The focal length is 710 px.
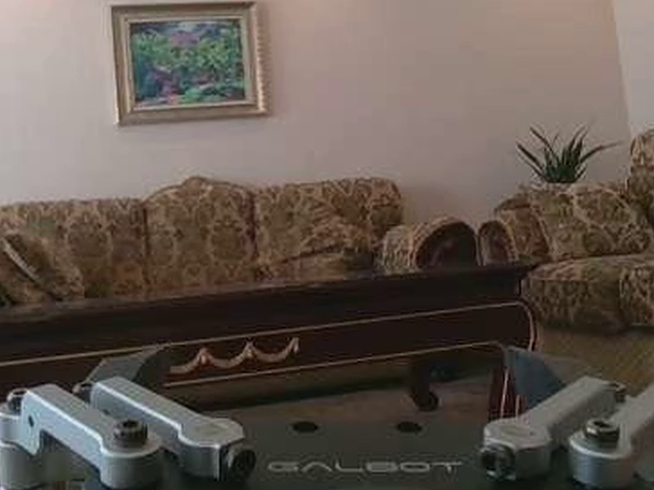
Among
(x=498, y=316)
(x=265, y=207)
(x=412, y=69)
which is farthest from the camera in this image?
(x=412, y=69)

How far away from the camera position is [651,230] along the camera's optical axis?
2485 mm

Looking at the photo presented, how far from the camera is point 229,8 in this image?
3.584 metres

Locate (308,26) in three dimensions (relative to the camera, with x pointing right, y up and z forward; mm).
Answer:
(-102, 1174, 3690)

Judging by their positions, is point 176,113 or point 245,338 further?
point 176,113

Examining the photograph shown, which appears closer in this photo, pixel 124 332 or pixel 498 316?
pixel 124 332

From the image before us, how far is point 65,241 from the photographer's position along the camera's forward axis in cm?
310.3

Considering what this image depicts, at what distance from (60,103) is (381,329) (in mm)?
2465

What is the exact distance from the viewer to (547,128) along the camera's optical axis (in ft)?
12.899

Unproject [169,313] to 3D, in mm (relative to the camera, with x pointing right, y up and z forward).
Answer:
(-346, -149, 1545)

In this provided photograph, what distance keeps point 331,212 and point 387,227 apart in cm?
29.1

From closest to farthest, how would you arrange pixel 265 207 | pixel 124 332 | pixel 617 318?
1. pixel 124 332
2. pixel 617 318
3. pixel 265 207

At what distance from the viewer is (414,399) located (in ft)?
7.825

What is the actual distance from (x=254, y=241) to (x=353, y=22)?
135.4 centimetres

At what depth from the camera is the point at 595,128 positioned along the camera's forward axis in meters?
3.990

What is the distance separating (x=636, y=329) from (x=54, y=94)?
9.261 ft

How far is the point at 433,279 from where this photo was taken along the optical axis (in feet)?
5.377

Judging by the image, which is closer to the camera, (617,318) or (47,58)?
(617,318)

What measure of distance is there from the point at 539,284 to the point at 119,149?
2.164m

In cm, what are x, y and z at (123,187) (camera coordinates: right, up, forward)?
(-102.1, 28.8, 347.1)

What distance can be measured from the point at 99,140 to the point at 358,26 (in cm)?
149.7

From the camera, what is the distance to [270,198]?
335.0 centimetres

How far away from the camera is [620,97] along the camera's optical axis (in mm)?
4038
